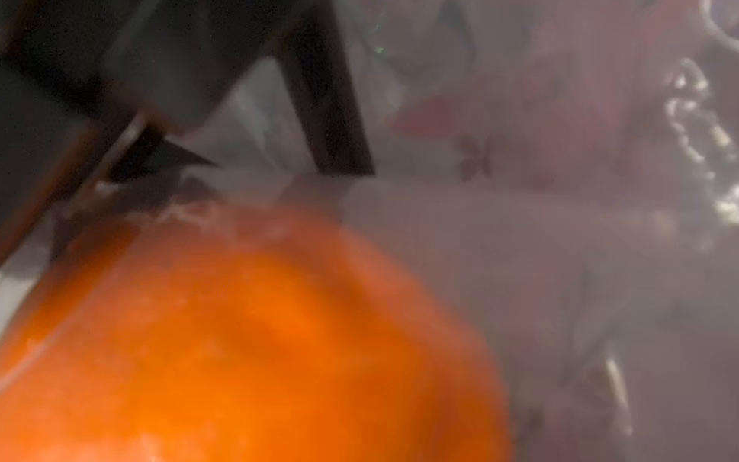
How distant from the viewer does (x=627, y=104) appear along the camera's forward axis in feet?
0.485

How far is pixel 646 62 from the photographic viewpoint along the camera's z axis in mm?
153

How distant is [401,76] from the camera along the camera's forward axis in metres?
0.150

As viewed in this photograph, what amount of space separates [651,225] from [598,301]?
20 mm

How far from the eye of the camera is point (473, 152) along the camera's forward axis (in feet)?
0.464

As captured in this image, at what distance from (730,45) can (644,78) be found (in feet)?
0.063

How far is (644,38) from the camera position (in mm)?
156

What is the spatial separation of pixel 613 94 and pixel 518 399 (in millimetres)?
74

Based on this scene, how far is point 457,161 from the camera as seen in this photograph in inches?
5.52

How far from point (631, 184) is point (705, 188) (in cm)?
1.4

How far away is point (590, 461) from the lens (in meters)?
0.114

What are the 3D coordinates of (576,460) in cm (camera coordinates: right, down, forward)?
(4.0, 4.4, 11.4)

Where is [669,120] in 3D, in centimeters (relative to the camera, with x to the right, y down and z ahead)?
(6.4, -2.2, 14.6)

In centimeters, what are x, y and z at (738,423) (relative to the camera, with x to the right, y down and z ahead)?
(6.8, 3.6, 12.0)

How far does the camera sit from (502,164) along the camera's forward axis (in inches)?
5.53

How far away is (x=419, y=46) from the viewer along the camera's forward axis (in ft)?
0.505

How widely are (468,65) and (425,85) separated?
11 millimetres
